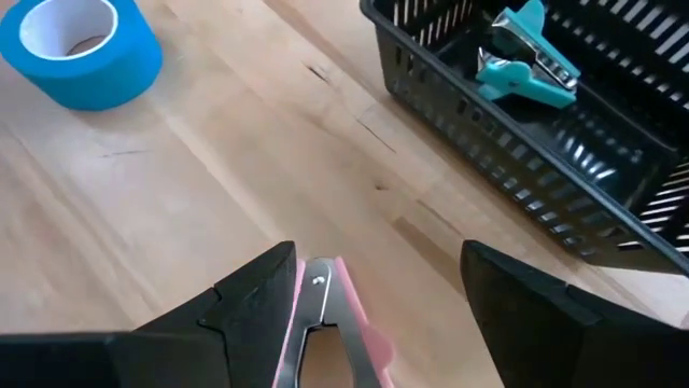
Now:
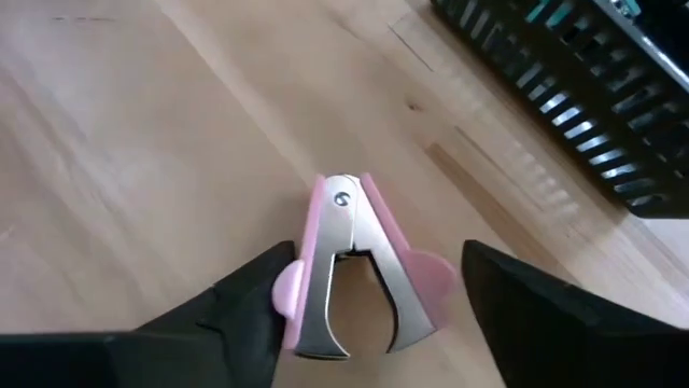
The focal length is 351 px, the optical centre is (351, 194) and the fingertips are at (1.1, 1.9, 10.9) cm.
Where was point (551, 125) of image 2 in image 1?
[503, 188]
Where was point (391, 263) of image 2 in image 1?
[352, 334]
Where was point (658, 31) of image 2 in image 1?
[612, 93]
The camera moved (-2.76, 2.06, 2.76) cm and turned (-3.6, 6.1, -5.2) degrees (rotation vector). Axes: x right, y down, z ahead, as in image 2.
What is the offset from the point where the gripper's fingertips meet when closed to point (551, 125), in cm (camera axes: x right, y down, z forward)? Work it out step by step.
Match in image 1: (503, 188)
Lens distortion: small
With the camera's turn undone = (503, 188) rotated by (3.6, -6.1, 5.2) degrees = (462, 178)
Shift in x = 462 - 551 = -89 px
Pixels from centre = 462 - 351 = 111 px
Depth = (focal length * move right - pixels from centre * move ahead) / shift = (351 * (-2.76) - 111 * 2.76) / (-89) = (-968.76 - 306.36) / (-89) = -1275.12 / (-89) = 14.3 cm
Right of the camera = (x - centre x) * depth / focal length = (551 - 351) * 14.3 / 351 = 8.1 cm
Down from the camera = (y - centre y) * depth / focal length = (125 - 194) * 14.3 / 351 = -2.8 cm
Offset = (right, down, depth) - fingertips = (8.1, -2.8, 14.3) - (1.1, 1.9, 10.9) = (7.0, -4.7, 3.4) cm
Between the fingers? no
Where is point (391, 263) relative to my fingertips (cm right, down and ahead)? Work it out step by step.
Match in image 1: (352, 334)
Lens distortion: small
With the camera's turn undone = (352, 334) rotated by (3.6, -6.1, 5.2) degrees = (303, 308)
Shift in x = 303 - 391 = -88 px
Pixels from centre = 303 - 351 = -48 px
Depth = (focal length * move right - pixels from centre * move ahead) / shift = (351 * (-2.76) - (-48) * 2.76) / (-88) = (-968.76 - (-132.48)) / (-88) = -836.28 / (-88) = 9.5 cm
Right of the camera = (x - centre x) * depth / focal length = (391 - 351) * 9.5 / 351 = 1.1 cm
Down from the camera = (y - centre y) * depth / focal length = (263 - 194) * 9.5 / 351 = 1.9 cm
Offset = (right, down, depth) - fingertips = (1.1, 1.9, 9.5) - (1.1, 1.9, 10.9) = (0.0, 0.0, -1.4) cm
Between the fingers? yes
